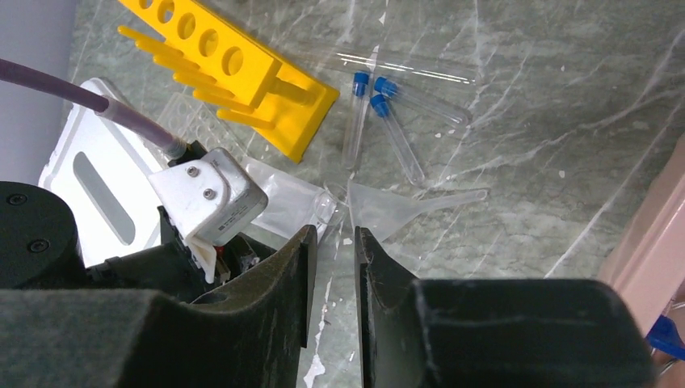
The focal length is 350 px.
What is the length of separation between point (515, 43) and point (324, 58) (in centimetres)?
16.6

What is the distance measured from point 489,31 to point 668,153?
0.479 feet

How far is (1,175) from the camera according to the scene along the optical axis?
0.502 m

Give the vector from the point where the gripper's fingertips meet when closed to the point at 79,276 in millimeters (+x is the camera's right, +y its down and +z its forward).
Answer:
(-123, 21, 17)

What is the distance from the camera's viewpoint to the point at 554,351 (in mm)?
31

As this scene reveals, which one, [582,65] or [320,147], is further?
[320,147]

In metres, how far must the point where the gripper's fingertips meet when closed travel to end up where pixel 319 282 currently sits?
0.195

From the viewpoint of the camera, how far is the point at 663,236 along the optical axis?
115 millimetres

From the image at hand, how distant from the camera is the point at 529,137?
0.842ft

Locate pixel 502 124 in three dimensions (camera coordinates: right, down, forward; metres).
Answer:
(0.117, -0.052, 0.265)

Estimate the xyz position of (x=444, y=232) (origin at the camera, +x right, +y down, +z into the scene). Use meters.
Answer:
(0.077, 0.032, 0.281)

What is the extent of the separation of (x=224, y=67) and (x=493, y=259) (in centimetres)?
25.2

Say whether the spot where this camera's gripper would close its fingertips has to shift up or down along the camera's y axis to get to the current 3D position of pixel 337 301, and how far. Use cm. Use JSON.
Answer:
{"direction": "down", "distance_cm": 8.2}

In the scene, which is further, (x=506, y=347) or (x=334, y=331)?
(x=334, y=331)

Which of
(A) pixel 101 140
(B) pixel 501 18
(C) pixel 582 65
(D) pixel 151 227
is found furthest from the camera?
(A) pixel 101 140

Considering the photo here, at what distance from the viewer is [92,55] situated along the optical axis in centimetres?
50.0

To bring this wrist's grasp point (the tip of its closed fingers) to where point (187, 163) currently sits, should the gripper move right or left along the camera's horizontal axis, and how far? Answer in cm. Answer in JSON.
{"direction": "left", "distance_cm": 8.4}

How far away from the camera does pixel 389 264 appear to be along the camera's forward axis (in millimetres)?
102

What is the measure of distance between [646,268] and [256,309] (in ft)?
0.425

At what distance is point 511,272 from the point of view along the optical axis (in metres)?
0.260

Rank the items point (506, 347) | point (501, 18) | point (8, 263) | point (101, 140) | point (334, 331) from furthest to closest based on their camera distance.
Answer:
point (101, 140) > point (334, 331) > point (501, 18) > point (8, 263) > point (506, 347)

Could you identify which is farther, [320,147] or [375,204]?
[320,147]

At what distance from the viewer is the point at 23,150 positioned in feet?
1.703

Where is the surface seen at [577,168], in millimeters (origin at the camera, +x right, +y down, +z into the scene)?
(160, -17, 243)

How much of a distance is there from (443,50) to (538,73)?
0.074 metres

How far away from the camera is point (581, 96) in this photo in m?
0.243

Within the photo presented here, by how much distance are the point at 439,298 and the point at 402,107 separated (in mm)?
279
